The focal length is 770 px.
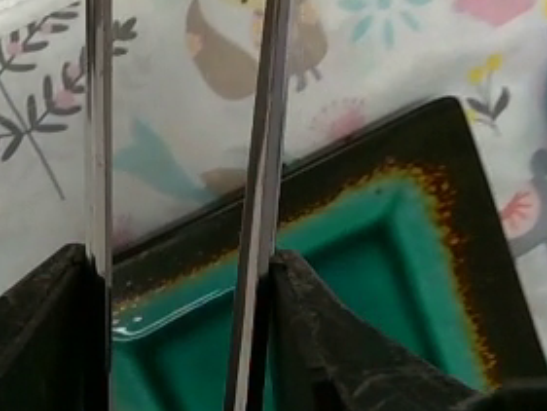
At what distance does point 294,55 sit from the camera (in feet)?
1.020

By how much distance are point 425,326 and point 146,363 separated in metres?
0.126

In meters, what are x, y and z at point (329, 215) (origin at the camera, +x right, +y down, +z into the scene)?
(0.023, 0.004, 0.320)

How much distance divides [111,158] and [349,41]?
0.108 meters

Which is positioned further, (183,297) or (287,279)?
(183,297)

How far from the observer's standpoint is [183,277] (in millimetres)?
308

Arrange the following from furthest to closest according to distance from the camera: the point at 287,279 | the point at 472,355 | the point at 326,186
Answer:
the point at 472,355 → the point at 326,186 → the point at 287,279

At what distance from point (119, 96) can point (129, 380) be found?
0.389 ft

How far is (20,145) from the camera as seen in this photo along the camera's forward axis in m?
0.291

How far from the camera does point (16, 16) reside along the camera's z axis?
278 millimetres

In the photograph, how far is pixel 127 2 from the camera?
28.8 cm

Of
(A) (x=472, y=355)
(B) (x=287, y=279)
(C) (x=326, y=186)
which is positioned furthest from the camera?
(A) (x=472, y=355)

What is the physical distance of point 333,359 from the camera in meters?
0.091

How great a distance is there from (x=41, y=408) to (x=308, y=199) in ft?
0.714

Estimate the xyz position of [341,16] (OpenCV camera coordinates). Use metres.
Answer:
(0.027, -0.077, 0.312)

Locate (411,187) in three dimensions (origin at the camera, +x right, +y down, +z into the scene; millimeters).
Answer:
(57, -7, 326)

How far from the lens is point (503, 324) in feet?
1.156

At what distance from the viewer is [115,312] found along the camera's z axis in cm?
30.5

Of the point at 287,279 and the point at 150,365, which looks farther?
the point at 150,365

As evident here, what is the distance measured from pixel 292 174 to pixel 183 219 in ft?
0.155

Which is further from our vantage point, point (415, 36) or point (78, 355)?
point (415, 36)

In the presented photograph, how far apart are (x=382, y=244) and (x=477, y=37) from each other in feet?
0.316

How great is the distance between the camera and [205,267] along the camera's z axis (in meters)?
0.310
